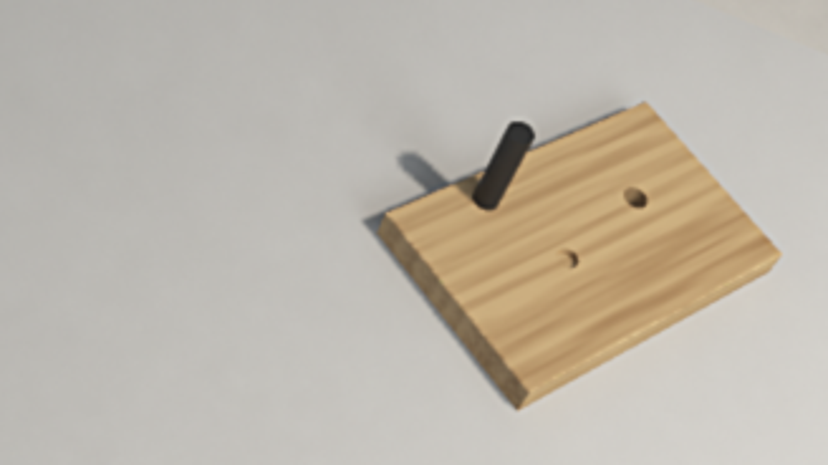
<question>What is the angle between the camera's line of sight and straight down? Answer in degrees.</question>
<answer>41</answer>
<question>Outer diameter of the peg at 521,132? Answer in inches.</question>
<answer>0.4</answer>
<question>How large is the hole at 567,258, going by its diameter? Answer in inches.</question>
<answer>0.3</answer>
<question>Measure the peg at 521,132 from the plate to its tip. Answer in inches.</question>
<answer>1.4</answer>
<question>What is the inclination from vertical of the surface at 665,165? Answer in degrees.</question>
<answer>90</answer>
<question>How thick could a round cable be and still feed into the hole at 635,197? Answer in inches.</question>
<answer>0.4</answer>
